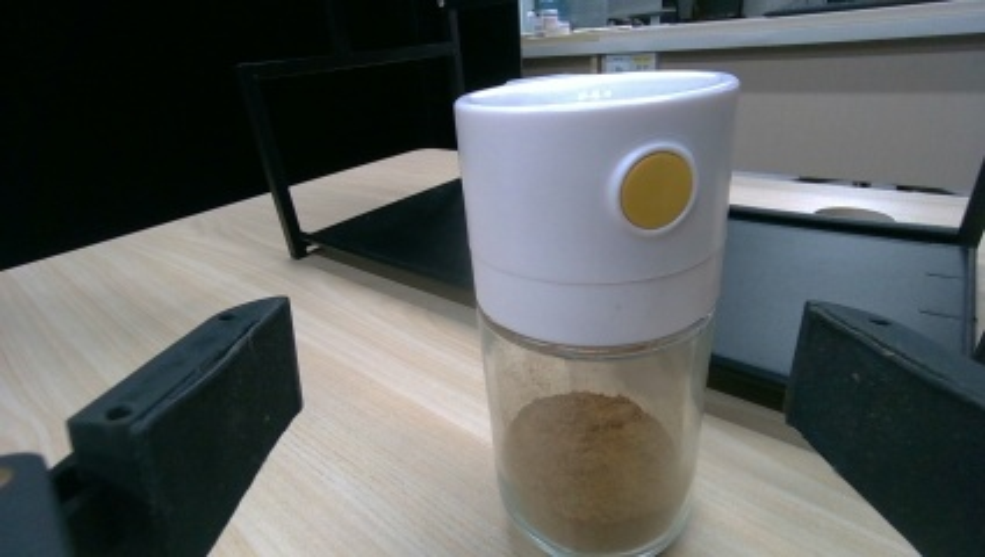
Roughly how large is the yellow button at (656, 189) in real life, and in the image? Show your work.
True size ≈ 1.4 cm
Endpoints: (656, 154), (656, 228)
Size in pixels = 228 - 154 = 74 px
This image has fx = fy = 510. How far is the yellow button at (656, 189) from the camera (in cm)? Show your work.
Depth = focal length · true size / size in pixels = 510 · 1.4 / 74 = 9.6 cm
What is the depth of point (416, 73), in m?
1.377
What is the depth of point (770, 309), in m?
0.251
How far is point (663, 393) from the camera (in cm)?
11.9
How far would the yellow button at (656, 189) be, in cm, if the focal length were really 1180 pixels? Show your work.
Depth = focal length · true size / size in pixels = 1180 · 1.4 / 74 = 22.3 cm
